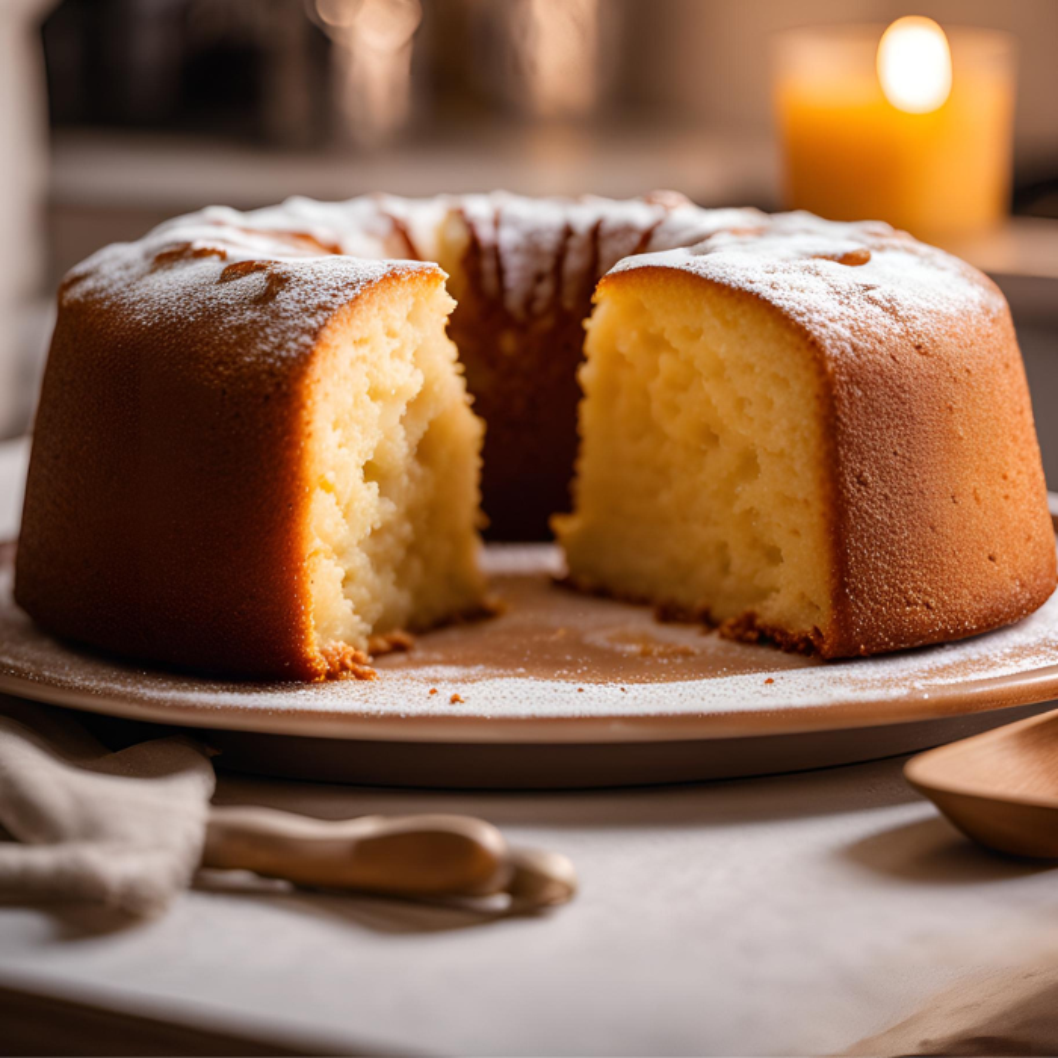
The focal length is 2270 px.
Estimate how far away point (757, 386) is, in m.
0.50
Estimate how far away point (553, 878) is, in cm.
40.1
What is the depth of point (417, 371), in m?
0.52
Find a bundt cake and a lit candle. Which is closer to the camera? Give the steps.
Bundt cake: pixel (363, 428), depth ≈ 50.5 cm
Lit candle: pixel (897, 124), depth ≈ 76.0 cm
Compare the depths: 50.5 < 76.0
Answer: bundt cake
